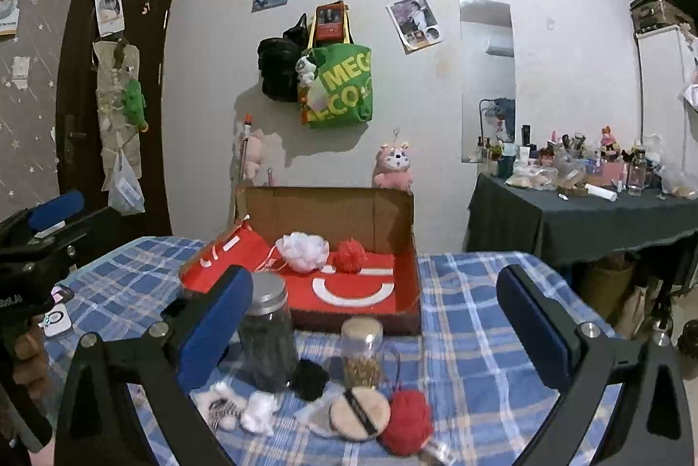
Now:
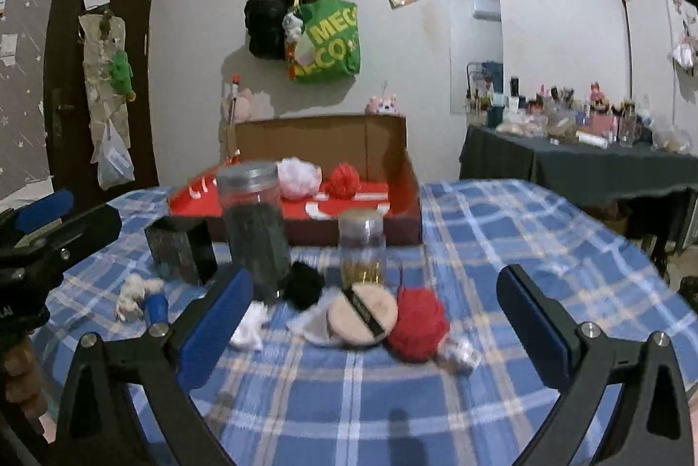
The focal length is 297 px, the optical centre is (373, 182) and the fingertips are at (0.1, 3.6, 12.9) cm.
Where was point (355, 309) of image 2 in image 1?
[353, 411]
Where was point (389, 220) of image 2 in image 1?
[391, 316]
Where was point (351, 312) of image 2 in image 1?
[350, 412]
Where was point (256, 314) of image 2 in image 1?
[267, 405]
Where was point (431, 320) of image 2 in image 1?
[418, 425]
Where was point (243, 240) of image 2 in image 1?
[254, 339]
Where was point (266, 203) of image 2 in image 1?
[277, 318]
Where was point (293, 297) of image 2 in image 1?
[300, 388]
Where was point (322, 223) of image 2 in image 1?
[328, 315]
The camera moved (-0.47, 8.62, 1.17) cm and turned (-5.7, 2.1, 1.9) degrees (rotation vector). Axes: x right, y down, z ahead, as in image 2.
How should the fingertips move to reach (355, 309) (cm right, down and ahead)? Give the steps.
Same point in image 1: (353, 411)
Lens distortion: too large to triangulate
Estimated depth ~ 21.5 cm
Right of the camera ~ -1.4 cm
Down from the camera ~ 9.9 cm
Offset = (right, down, depth) - fingertips = (-1.4, 9.9, 21.5) - (0.1, 3.6, 12.9) = (-1.5, 6.3, 8.6) cm
Would the fingertips close on that exact spot? no
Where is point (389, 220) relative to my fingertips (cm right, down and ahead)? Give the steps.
Same point in image 1: (391, 316)
Lens distortion: too large to triangulate
Estimated depth ~ 34.2 cm
Right of the camera = (x - centre x) * depth / focal length = (389 - 373) * 34.2 / 297 = 1.8 cm
Down from the camera = (y - centre y) * depth / focal length = (220 - 182) * 34.2 / 297 = 4.4 cm
Offset = (right, down, depth) - fingertips = (1.8, 4.4, 34.2) - (0.1, 3.6, 12.9) = (1.7, 0.8, 21.3) cm
Would the fingertips close on that exact spot? no
